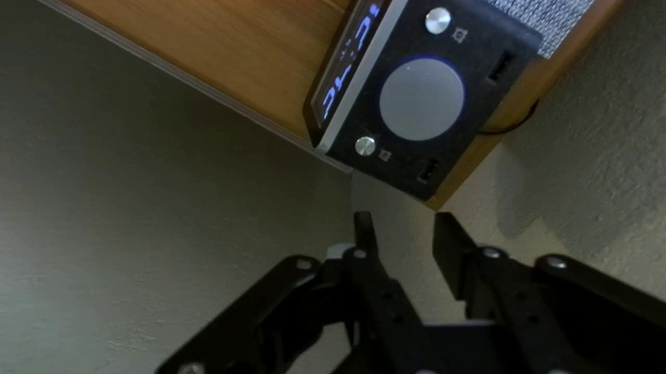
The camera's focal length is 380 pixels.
Input: Distance, the alarm clock @ x=471, y=54 to the large round grey button @ x=421, y=98? Reply in plain English.
Output: Taking depth into account, the alarm clock @ x=471, y=54 and the large round grey button @ x=421, y=98 are 28 millimetres apart.
Input: How wide is the large round grey button @ x=421, y=98, for grasping purposes? Reply in plain English.
Output: The large round grey button @ x=421, y=98 is approximately 39 millimetres in width.
